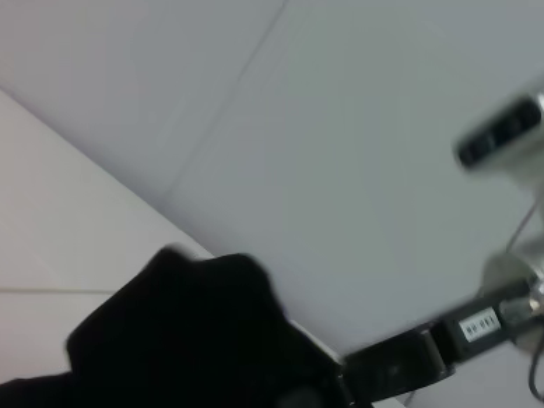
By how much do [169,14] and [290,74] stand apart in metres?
0.184

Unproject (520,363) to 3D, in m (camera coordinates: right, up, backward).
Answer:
(0.256, -0.165, -0.877)

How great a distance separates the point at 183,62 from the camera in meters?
1.060

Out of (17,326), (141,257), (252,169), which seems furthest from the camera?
(252,169)

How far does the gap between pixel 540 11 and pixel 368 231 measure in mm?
303

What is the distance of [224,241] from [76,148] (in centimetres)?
23.5

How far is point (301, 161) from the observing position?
99.1cm

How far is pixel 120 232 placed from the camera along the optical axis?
34.54 inches

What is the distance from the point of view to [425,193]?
929 millimetres

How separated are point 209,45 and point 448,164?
1.098 feet

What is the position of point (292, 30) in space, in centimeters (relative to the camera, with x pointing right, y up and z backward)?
(2.5, 20.8, -100.7)

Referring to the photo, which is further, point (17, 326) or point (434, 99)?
point (434, 99)

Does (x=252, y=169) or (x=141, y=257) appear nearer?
(x=141, y=257)

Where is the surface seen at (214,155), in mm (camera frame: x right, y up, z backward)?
(-70, 59, -1036)

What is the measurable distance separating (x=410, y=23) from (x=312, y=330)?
1.202ft

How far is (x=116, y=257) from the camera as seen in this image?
0.794 m

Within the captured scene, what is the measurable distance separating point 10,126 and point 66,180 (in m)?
0.128

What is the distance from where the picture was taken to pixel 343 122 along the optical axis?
97.5 cm

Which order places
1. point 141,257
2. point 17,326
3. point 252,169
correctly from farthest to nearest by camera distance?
point 252,169, point 141,257, point 17,326

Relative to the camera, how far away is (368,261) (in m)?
0.949

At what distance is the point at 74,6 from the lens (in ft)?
3.672

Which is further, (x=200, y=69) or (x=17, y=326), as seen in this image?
(x=200, y=69)

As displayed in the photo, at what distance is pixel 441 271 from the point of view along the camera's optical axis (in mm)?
916
